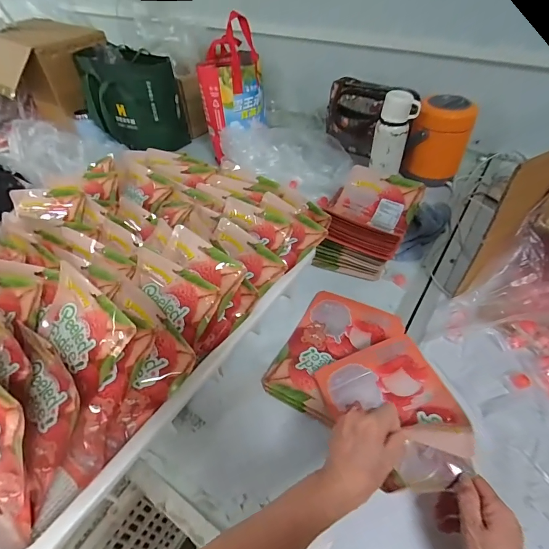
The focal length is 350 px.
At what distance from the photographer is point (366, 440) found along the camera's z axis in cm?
35.6

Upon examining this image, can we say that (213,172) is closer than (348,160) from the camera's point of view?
Yes

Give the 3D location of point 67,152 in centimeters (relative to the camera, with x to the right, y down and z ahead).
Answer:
(-51.9, -30.7, 87.0)

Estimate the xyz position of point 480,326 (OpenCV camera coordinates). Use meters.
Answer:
(0.367, 0.093, 0.619)

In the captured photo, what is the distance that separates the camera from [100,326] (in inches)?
16.71

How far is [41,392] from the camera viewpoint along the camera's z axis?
1.382 ft

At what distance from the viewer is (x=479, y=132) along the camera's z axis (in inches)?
44.63

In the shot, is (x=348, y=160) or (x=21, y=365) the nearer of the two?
(x=21, y=365)

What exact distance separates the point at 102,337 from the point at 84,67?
101.1cm

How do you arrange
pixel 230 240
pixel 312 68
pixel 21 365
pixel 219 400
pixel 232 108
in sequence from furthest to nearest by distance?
pixel 312 68 > pixel 232 108 > pixel 230 240 > pixel 219 400 > pixel 21 365

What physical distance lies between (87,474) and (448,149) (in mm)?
966

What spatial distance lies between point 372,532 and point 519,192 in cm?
59.4

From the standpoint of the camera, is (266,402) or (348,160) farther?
(348,160)

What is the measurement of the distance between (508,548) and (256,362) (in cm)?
36.5

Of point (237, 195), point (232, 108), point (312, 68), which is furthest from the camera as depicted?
point (312, 68)

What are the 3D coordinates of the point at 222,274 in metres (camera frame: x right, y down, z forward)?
(-0.077, 0.000, 0.509)

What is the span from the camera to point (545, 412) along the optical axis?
0.509 metres

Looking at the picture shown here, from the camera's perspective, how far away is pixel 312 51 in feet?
3.992

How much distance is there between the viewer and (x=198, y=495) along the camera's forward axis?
448 millimetres

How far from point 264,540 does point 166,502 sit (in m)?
0.209

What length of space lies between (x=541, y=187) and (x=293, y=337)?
47.5 centimetres

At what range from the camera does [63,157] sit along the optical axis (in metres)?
0.854

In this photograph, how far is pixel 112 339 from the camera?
0.412 m
